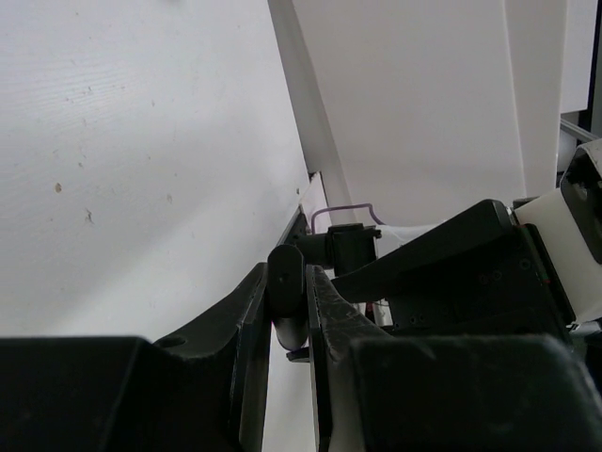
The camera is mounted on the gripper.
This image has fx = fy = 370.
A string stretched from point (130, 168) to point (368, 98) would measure 63.4 centimetres.
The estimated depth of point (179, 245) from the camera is 33.6 centimetres.
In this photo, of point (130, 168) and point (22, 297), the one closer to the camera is point (22, 297).
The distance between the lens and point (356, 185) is 89.7 centimetres.
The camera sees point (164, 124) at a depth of 33.2 centimetres.
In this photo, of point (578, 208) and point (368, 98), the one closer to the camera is point (578, 208).
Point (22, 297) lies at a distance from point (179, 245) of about 14.6 centimetres.
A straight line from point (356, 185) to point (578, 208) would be 75.2 centimetres long.
